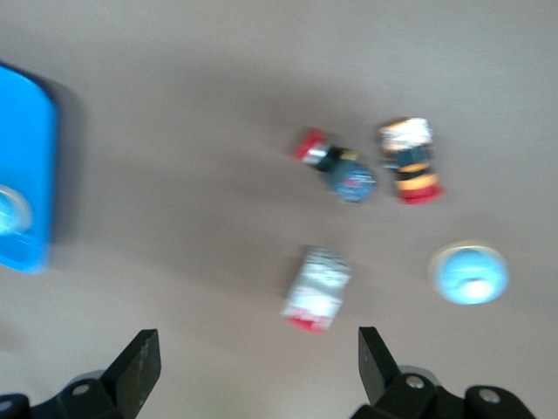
Question: In top-left-origin pixel coordinates, would checking whether the y of the orange-striped button at [410, 161] is below the y of the white breaker at [318, 289] numerically return true?
Answer: yes

Question: Measuring horizontal pixel position from the image's left edge, is the white breaker at [318, 289] farther from that edge than the orange-striped button at [410, 161]?
Answer: no

Question: If the orange-striped button at [410, 161] were pushed directly away from the white breaker at [318, 289], would it move to the left or right in the image?
Answer: right

